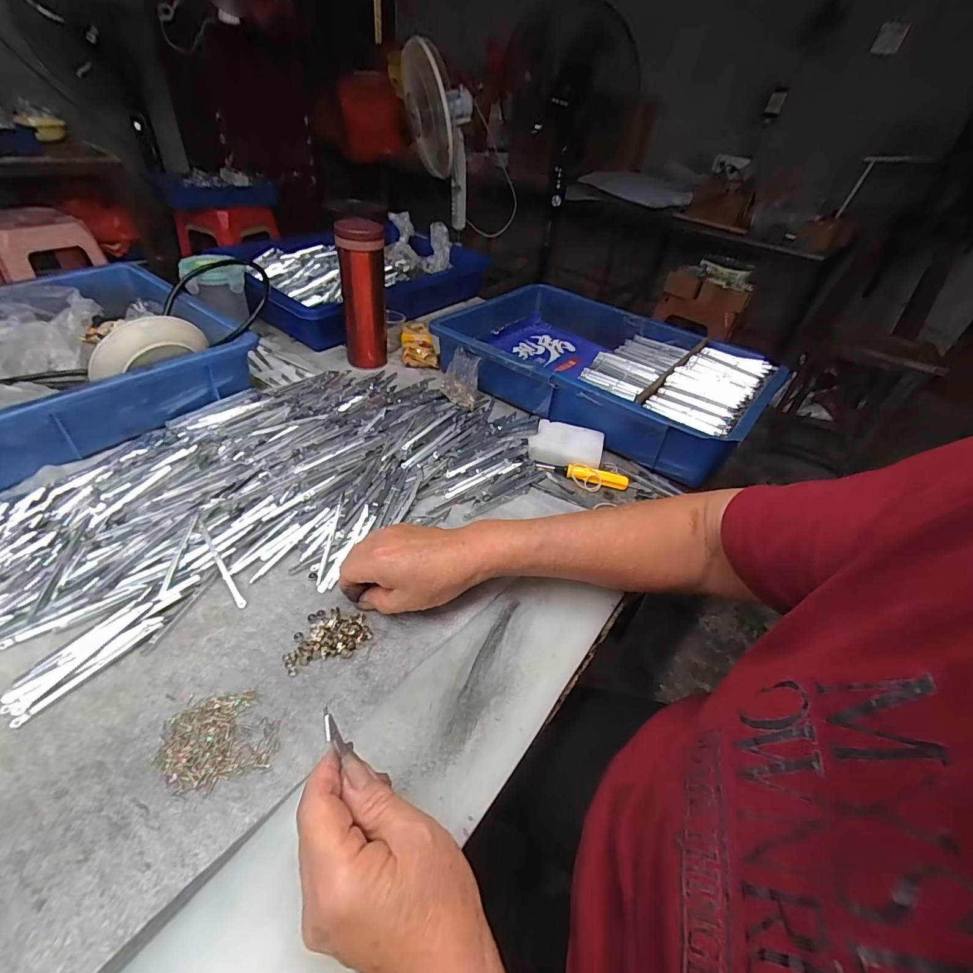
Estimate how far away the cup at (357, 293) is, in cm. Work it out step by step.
Edges: (359, 217), (363, 369)
Actual size across the view ~ 21.2 cm
Apparent size = sqrt((363 - 359)**2 + (369 - 217)**2) = 152 px
Focal length ~ 450 px
Depth = focal length * actual size / apparent size = 450 * 21.2 / 152 = 62.8 cm
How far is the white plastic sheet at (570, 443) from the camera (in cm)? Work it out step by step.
Edges: (528, 438), (602, 453)
Actual size across the view ~ 9.1 cm
Apparent size = sqrt((602 - 528)**2 + (453 - 438)**2) = 76 px
Depth = focal length * actual size / apparent size = 450 * 9.1 / 76 = 53.9 cm
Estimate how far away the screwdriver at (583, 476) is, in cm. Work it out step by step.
Edges: (536, 465), (629, 484)
Actual size across the view ~ 11.0 cm
Apparent size = sqrt((629 - 536)**2 + (484 - 465)**2) = 95 px
Depth = focal length * actual size / apparent size = 450 * 11.0 / 95 = 52.1 cm
